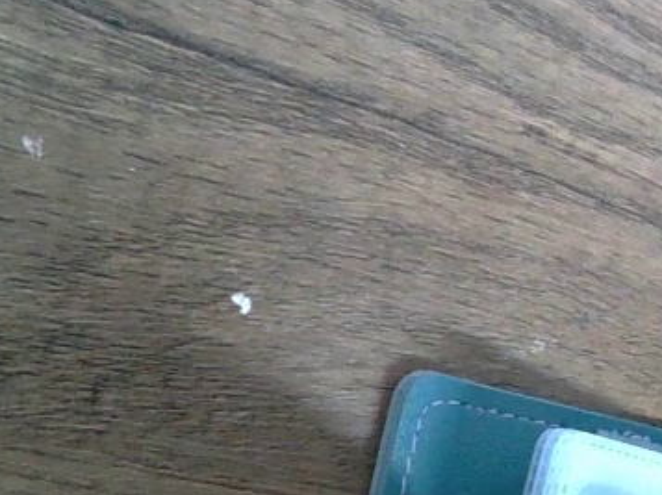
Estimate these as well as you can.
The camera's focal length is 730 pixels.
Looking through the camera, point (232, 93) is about 0.10 m away.
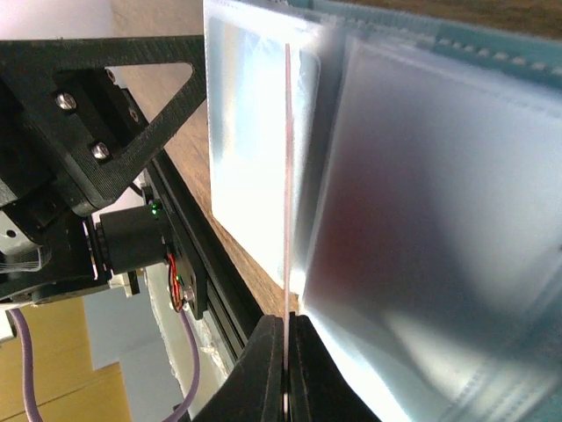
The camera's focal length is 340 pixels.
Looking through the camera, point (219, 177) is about 0.15 m away.
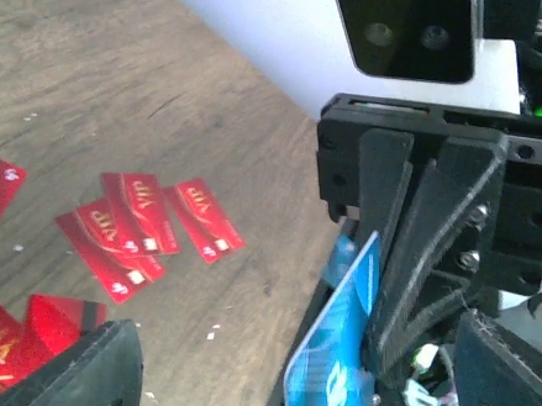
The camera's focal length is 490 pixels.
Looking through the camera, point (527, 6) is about 0.13 m away.
